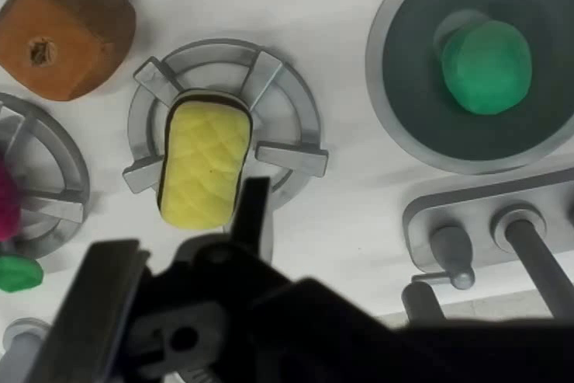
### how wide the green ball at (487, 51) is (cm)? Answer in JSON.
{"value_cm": 5.7}

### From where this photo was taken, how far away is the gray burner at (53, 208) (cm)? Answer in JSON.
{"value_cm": 38.8}

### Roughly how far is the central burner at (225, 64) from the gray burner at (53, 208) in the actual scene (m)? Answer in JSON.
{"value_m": 0.155}

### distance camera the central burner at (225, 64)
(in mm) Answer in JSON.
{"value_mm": 371}

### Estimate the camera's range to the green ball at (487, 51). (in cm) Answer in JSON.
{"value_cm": 36.3}

